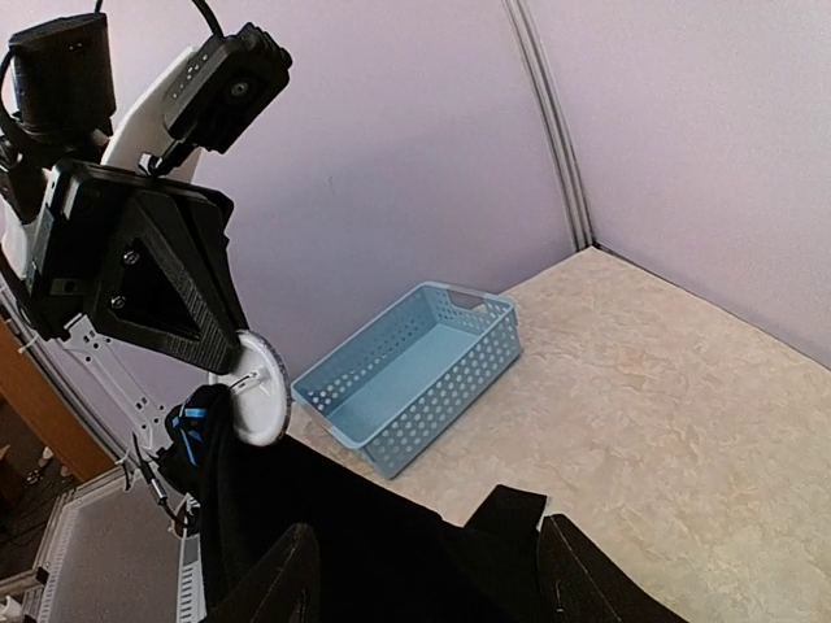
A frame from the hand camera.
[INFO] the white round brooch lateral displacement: Left: 55 mm.
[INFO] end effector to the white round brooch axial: 58 mm.
